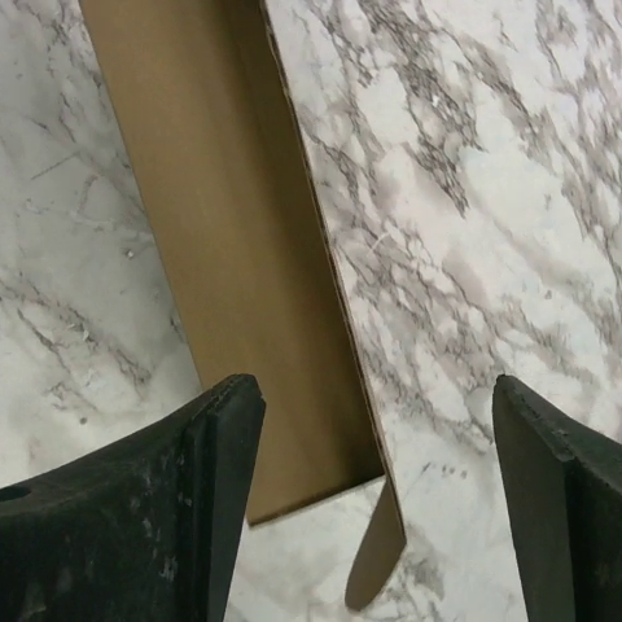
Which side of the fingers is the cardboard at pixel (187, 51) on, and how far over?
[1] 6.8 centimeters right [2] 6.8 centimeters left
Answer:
[2] 6.8 centimeters left
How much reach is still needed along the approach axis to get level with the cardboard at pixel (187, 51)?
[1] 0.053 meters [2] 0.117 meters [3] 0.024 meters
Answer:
[2] 0.117 meters
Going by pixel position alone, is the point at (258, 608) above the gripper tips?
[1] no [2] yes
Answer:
[1] no
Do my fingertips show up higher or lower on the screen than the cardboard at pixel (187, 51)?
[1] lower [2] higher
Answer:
[1] lower
